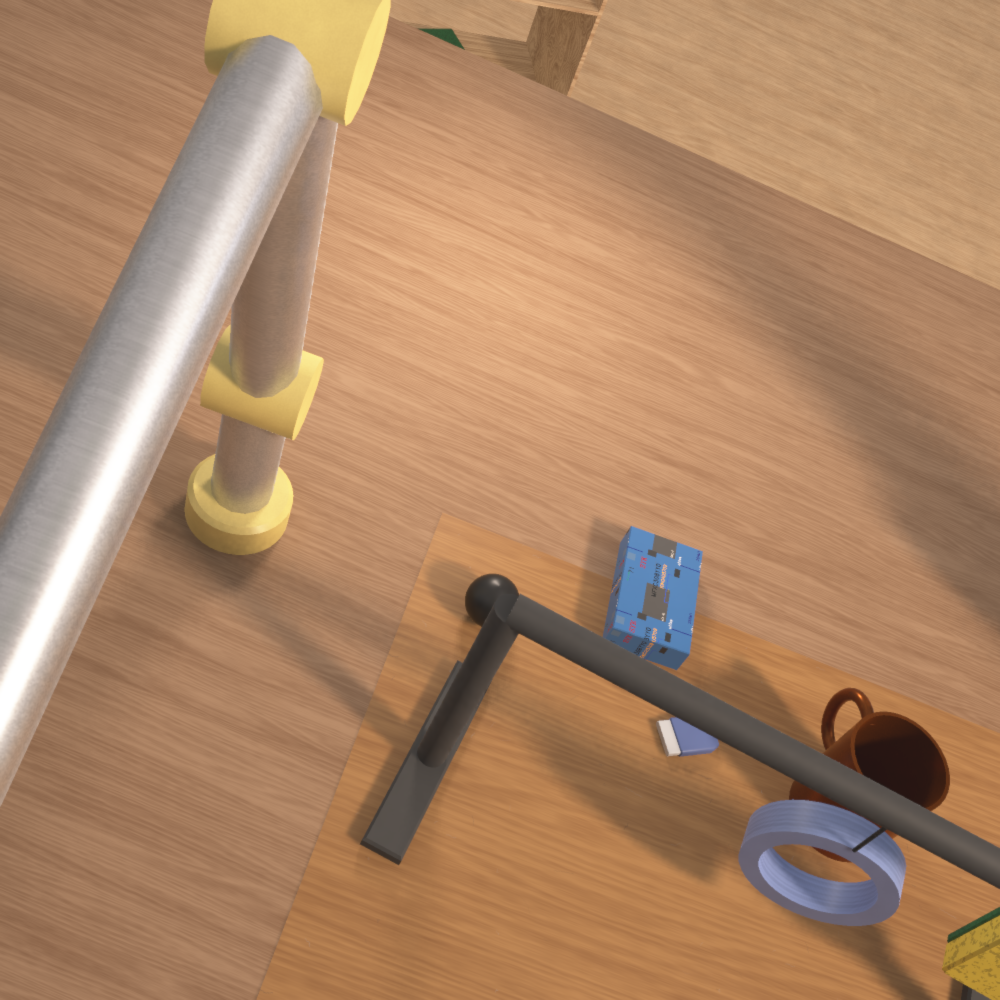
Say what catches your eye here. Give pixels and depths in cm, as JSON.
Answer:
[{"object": "plug", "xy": [684, 738], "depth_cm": 94.1}]

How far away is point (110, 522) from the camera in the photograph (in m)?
0.477

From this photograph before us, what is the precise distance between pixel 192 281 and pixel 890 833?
0.649 m

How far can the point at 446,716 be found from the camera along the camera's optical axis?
2.655 feet

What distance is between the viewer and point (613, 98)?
108.99 inches

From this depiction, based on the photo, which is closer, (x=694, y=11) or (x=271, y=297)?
(x=271, y=297)

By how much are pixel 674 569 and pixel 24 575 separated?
0.641 meters

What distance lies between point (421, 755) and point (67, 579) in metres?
0.436

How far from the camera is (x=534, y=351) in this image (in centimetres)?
115.9

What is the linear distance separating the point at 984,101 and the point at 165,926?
10.463ft

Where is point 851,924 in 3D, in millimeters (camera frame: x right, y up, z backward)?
(232, -280, -811)

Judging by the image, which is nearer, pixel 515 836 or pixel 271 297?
pixel 271 297

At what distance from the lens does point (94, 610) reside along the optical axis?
876 mm

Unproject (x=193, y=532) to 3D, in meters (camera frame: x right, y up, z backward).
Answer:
(-0.232, -0.025, -0.931)

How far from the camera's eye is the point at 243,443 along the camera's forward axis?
853 millimetres

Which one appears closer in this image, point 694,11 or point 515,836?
point 515,836

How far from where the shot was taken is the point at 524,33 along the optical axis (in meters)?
2.823

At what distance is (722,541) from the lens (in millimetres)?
1084
